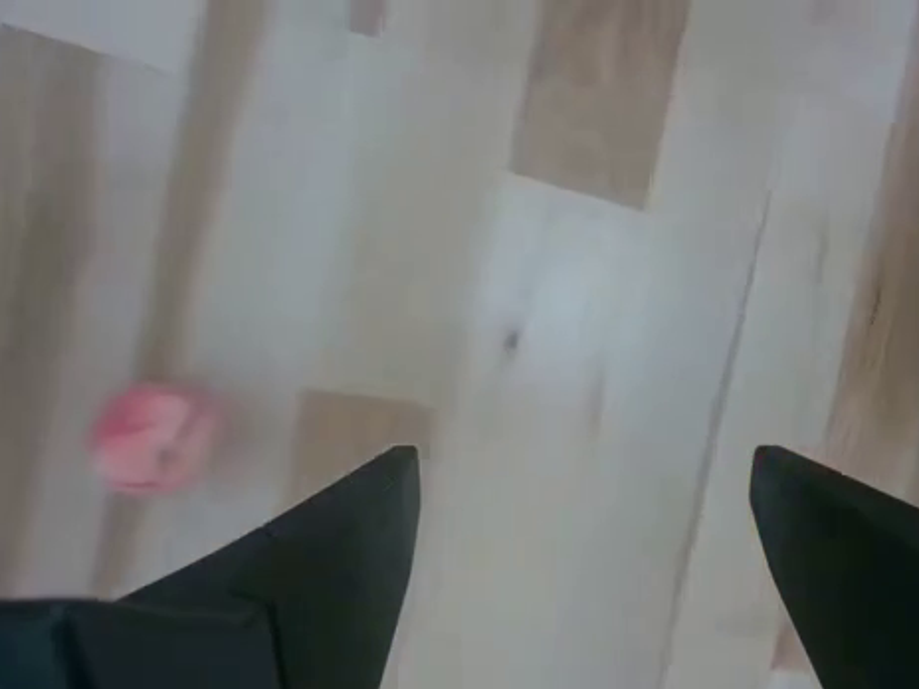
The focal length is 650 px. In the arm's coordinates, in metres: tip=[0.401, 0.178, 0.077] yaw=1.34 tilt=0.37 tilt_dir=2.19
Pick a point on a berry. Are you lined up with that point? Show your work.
Berry: pixel (149, 436)
Going straight down, the gripper lands at: (489, 398)
Gap right in the picture ~ -0.085 m
Gap up in the picture ~ -0.002 m
Picture right, in the arm's axes = (cos(yaw), sin(yaw)) = (cos(1.34), sin(1.34)) = (0.229, 0.973)
Picture up, in the arm's axes = (-sin(yaw), cos(yaw)) = (-0.973, 0.229)
Move = gap right * picture right + gap up * picture up = -0.085 * (0.229, 0.973) + (-0.002) * (-0.973, 0.229) = (-0.018, -0.083) m
Goal = tip + move = (0.401, 0.178) + (-0.018, -0.083) = (0.383, 0.095) m
Length of the move = sqrt((-0.018)**2 + (-0.083)**2) = 0.085 m
Lined up (within 0.02 m)? 0.085 >= 0.02, so no
